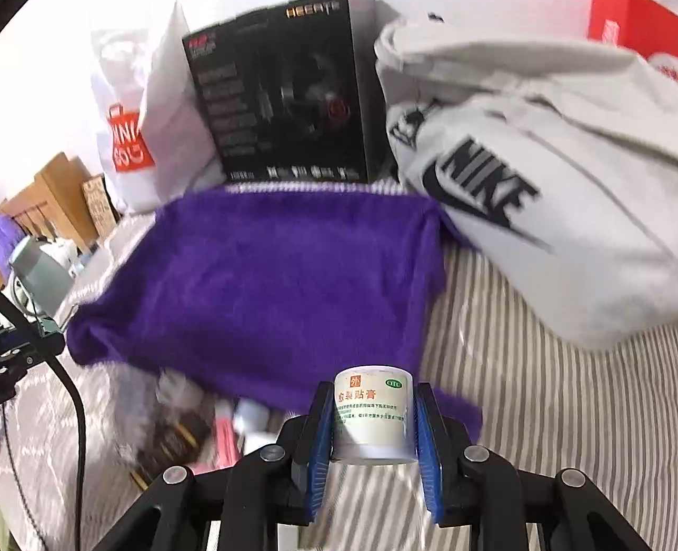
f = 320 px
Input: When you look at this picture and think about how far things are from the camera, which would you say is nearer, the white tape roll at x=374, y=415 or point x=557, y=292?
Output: the white tape roll at x=374, y=415
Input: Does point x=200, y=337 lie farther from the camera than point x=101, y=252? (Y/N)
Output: N
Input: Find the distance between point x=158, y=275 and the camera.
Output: 336mm
